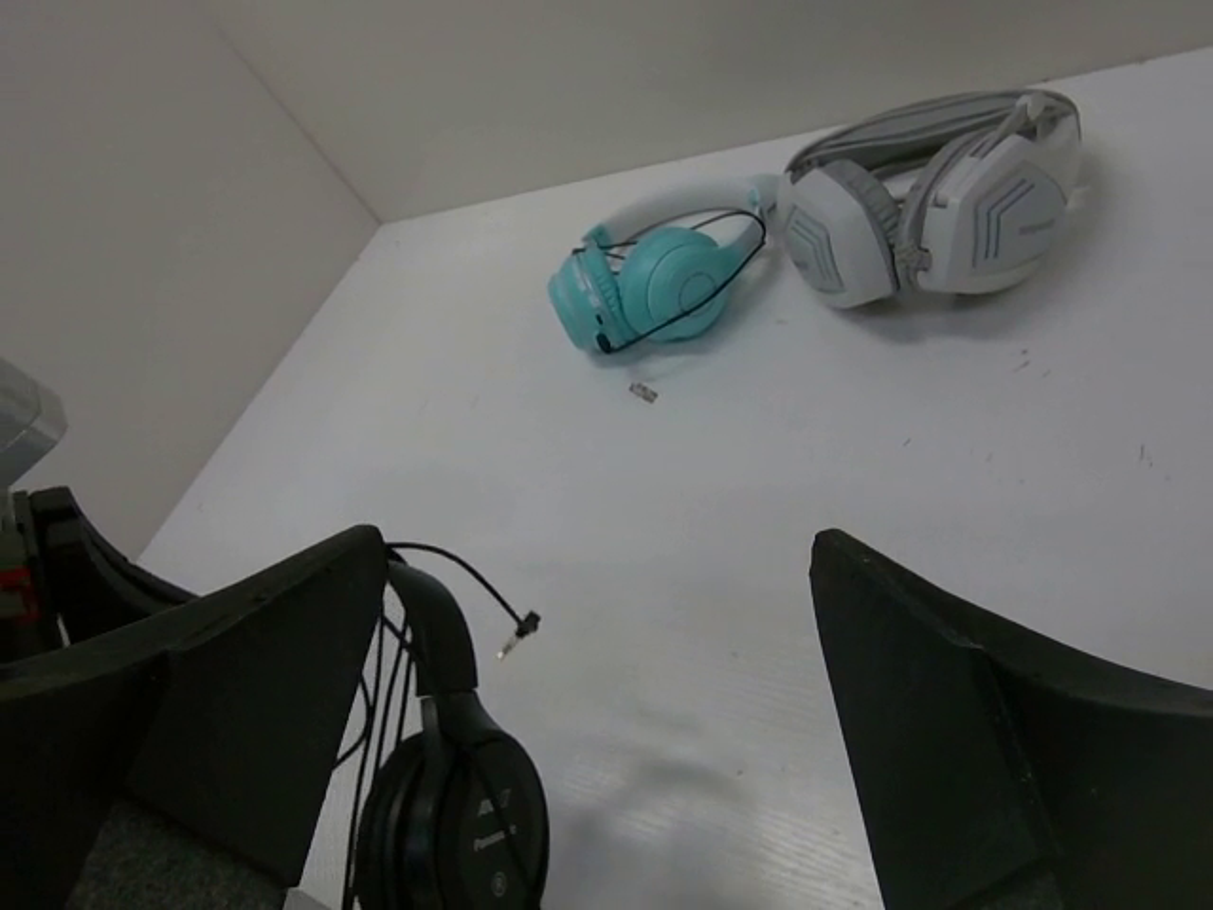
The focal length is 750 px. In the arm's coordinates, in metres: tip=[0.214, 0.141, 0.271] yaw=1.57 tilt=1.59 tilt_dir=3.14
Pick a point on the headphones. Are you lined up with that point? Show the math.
Headphones: at (975, 226)
Where the gripper would land if lowered straight down: (886, 843)
Offset right in the picture ≈ 0.129 m
Offset up in the picture ≈ 0.282 m
Picture right, in the arm's axes = (cos(yaw), sin(yaw)) = (cos(1.57), sin(1.57)) = (0.001, 1.000)
Picture up, in the arm's axes = (-sin(yaw), cos(yaw)) = (-1.000, 0.001)
Move = offset right · picture right + offset up · picture up = 0.129 · (0.001, 1.000) + 0.282 · (-1.000, 0.001) = (-0.282, 0.129) m
Target = tip + move = (0.214, 0.141) + (-0.282, 0.129) = (-0.068, 0.270) m
Distance to move = √((-0.282)² + 0.129²) = 0.310 m
Lined up (within 0.02 m)? 0.310 ≥ 0.02, so no
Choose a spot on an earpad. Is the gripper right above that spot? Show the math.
Earpad: at (853, 175)
Where the gripper would land if lowered straight down: (886, 843)
Offset right in the picture ≈ 0.079 m (measured parallel to the ground, though from here the point appears left of the landing spot)
Offset up in the picture ≈ 0.348 m
Picture right, in the arm's axes = (cos(yaw), sin(yaw)) = (cos(1.57), sin(1.57)) = (0.001, 1.000)
Picture up, in the arm's axes = (-sin(yaw), cos(yaw)) = (-1.000, 0.001)
Move = offset right · picture right + offset up · picture up = 0.079 · (0.001, 1.000) + 0.348 · (-1.000, 0.001) = (-0.348, 0.079) m
Target = tip + move = (0.214, 0.141) + (-0.348, 0.079) = (-0.134, 0.220) m
Distance to move = √((-0.348)² + 0.079²) = 0.357 m
Lined up (within 0.02 m)? 0.357 ≥ 0.02, so no
